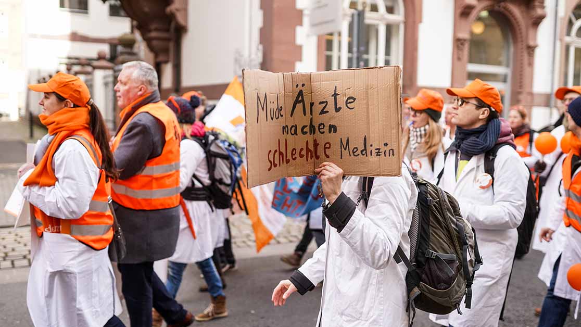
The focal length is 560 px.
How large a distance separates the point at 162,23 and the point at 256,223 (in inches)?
313

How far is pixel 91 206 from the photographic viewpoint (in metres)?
3.19

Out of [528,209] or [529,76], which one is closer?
[528,209]

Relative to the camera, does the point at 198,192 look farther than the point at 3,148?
No

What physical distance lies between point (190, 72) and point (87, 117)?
9187 mm

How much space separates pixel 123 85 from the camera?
3771 millimetres

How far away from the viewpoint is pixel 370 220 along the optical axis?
2105mm

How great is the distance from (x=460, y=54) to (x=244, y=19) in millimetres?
4546

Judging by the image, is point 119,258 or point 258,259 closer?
point 119,258

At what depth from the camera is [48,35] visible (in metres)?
28.7

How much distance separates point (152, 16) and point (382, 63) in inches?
195

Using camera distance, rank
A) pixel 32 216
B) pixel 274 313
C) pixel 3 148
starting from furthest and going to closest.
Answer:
1. pixel 3 148
2. pixel 274 313
3. pixel 32 216

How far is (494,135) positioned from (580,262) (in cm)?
120

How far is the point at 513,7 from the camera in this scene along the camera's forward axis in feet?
40.1

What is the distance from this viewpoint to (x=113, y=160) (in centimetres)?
335

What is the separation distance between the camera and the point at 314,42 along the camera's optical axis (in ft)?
32.2

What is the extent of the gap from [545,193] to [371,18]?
5.75 metres

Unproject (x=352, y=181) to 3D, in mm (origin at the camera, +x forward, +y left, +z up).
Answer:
(2238, -246, -74)

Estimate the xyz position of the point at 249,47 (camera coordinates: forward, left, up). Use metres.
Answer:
(10.02, 0.74, 2.07)

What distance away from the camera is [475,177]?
3416 mm

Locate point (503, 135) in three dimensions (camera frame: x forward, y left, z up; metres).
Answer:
(3.46, -1.31, 0.17)

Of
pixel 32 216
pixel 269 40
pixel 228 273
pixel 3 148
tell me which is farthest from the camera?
pixel 3 148

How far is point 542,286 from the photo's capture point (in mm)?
5906
